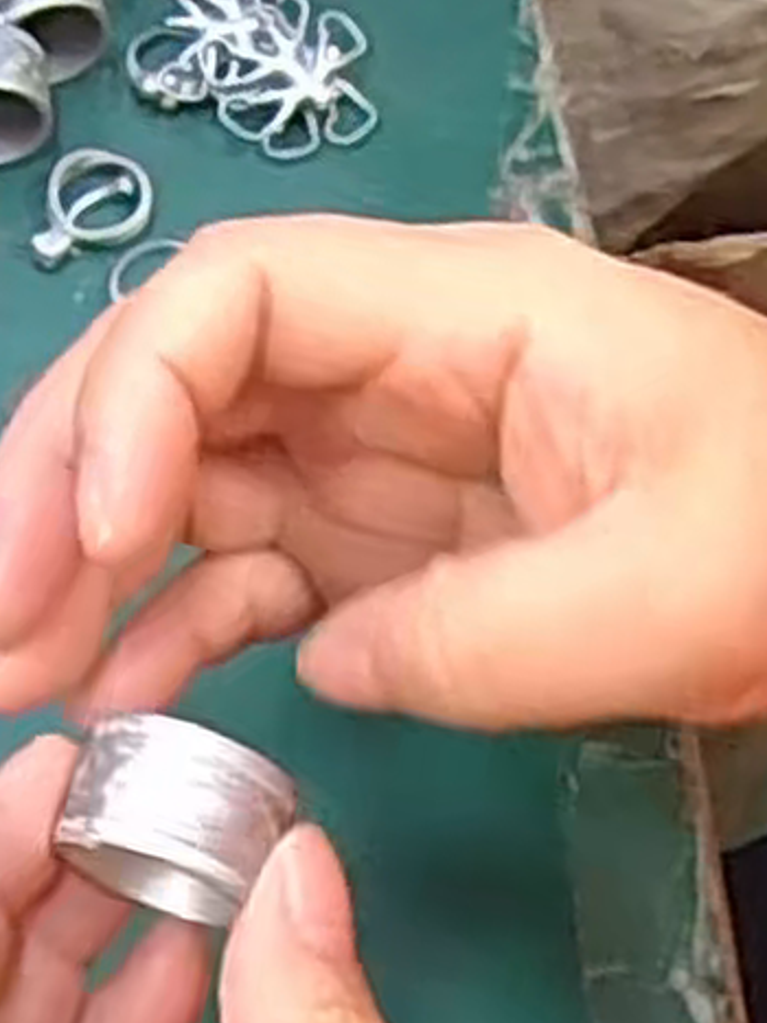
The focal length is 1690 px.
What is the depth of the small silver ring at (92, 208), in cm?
35.1
